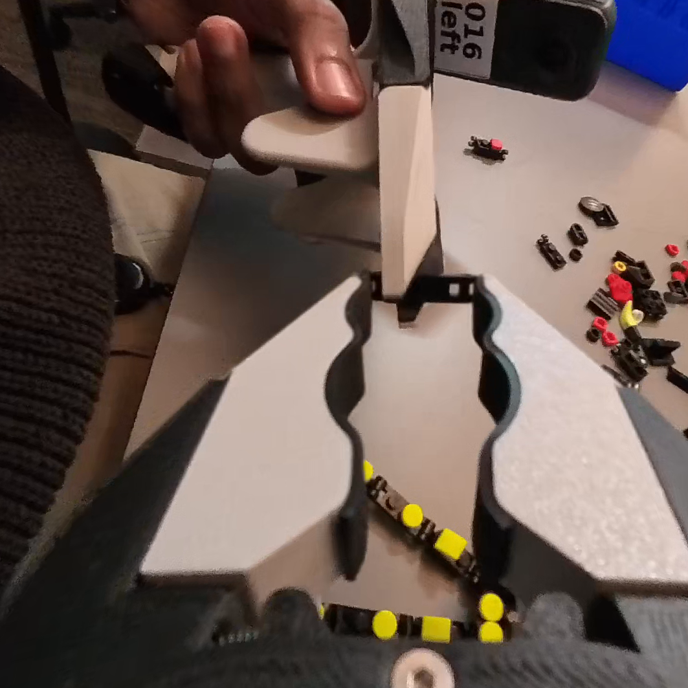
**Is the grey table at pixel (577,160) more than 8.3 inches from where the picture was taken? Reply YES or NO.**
YES.

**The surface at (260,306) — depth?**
Approximately 9 inches.

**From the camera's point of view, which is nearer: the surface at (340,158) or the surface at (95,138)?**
The surface at (340,158).

